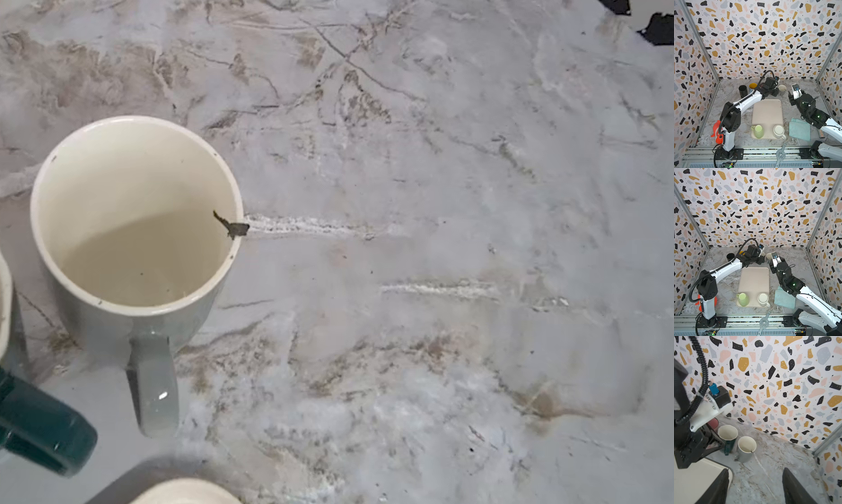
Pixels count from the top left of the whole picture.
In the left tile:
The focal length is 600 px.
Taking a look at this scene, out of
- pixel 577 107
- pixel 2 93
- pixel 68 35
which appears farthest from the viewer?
pixel 577 107

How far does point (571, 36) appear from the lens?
1.653ft

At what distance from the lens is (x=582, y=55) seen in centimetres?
49.9

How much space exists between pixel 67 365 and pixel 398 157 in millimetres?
236

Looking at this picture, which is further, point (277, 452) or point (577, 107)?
point (577, 107)

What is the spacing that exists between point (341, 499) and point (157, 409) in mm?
130

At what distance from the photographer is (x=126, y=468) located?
0.268 metres

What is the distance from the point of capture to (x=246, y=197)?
0.358m

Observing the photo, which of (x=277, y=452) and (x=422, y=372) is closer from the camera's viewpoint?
(x=277, y=452)

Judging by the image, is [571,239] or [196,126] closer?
[196,126]

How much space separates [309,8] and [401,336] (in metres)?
0.229

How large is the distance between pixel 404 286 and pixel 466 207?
0.230ft

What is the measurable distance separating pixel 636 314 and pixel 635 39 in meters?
0.213

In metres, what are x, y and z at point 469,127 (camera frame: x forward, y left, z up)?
(0.435, -0.078, 0.073)

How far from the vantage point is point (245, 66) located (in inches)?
15.83

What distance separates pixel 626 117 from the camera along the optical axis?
48.2 centimetres

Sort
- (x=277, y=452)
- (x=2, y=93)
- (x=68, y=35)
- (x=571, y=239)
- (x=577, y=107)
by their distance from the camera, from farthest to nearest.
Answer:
1. (x=577, y=107)
2. (x=571, y=239)
3. (x=68, y=35)
4. (x=2, y=93)
5. (x=277, y=452)

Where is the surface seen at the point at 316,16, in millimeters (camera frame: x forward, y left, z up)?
(441, 19, 152)

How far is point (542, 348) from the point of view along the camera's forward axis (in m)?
0.376

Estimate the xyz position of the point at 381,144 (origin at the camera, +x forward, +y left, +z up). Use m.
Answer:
(0.407, -0.022, 0.062)

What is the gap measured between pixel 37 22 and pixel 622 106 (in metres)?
0.395

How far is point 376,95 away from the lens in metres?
0.424

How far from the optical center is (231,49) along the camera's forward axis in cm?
40.4
